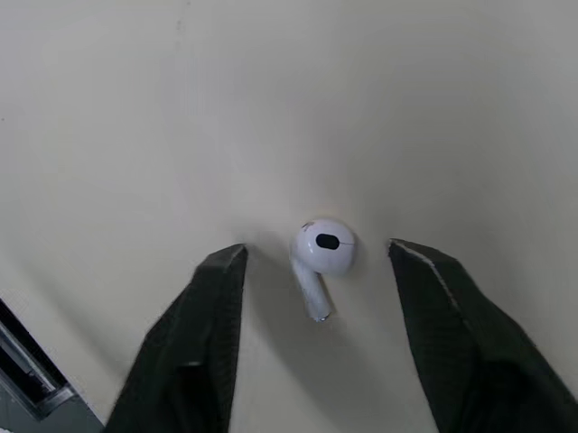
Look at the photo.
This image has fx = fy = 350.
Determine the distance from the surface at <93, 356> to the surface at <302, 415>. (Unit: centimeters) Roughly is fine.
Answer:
About 7 centimeters
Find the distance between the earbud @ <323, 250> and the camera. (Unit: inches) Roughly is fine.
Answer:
About 4 inches
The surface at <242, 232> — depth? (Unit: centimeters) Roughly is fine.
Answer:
About 11 centimeters
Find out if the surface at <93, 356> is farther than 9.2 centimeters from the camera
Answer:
Yes
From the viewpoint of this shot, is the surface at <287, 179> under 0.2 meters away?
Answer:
Yes
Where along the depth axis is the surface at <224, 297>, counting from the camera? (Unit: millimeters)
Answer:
About 74 millimeters
